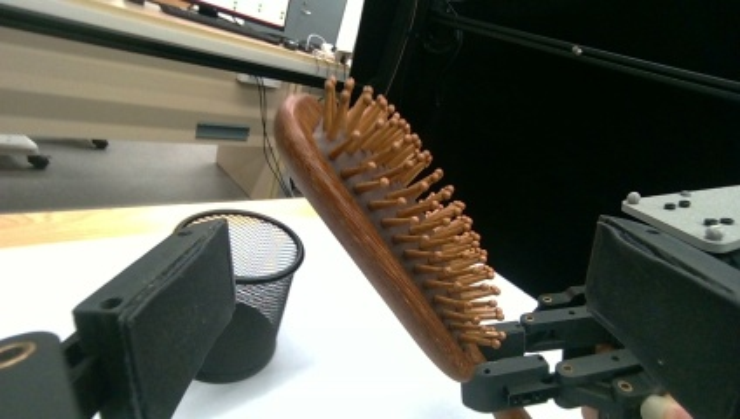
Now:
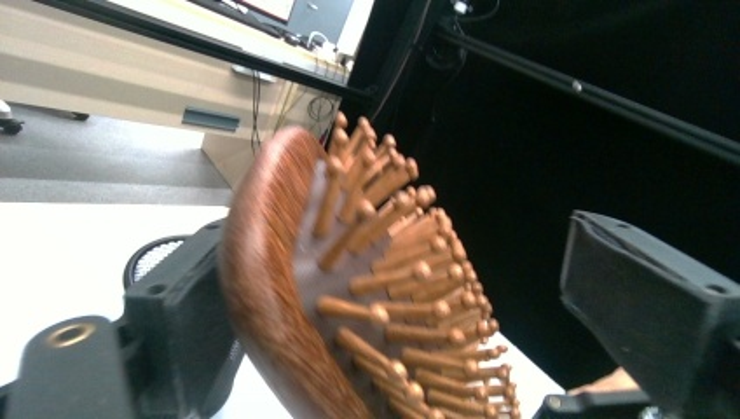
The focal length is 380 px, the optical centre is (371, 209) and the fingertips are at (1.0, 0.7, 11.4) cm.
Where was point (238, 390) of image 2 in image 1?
[280, 349]
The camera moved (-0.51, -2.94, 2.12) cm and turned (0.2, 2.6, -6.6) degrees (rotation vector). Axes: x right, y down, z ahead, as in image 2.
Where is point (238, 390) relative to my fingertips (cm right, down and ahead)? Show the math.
In image 1: (280, 349)
Lens distortion: small
With the camera's turn undone = (280, 349) rotated by (-0.2, -2.6, 6.6) degrees = (246, 340)
Shift in y = 340 - 390 = -50 px
Pixels from centre = 340 - 209 = 131 px
Depth = (focal length * move down - pixels from centre * move ahead) / shift = (380 * (-2.94) - 131 * 2.12) / (-50) = (-1117.2 - 277.72) / (-50) = -1394.92 / (-50) = 27.9 cm
Right of the camera = (x - centre x) * depth / focal length = (238 - 371) * 27.9 / 380 = -9.8 cm
Down from the camera = (y - centre y) * depth / focal length = (390 - 209) * 27.9 / 380 = 13.3 cm
From the fingertips = (right, down, depth) - fingertips = (-9.8, 13.3, 27.9) - (1.0, 0.7, 11.4) = (-10.8, 12.6, 16.5) cm
Would the fingertips close on that exact spot? no
